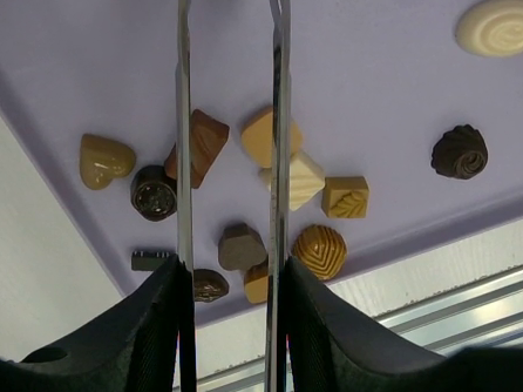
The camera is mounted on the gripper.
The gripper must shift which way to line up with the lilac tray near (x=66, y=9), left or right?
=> Left.
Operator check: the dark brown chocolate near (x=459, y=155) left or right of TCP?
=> Right.
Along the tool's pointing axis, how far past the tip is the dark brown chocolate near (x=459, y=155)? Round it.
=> Roughly 4 inches.
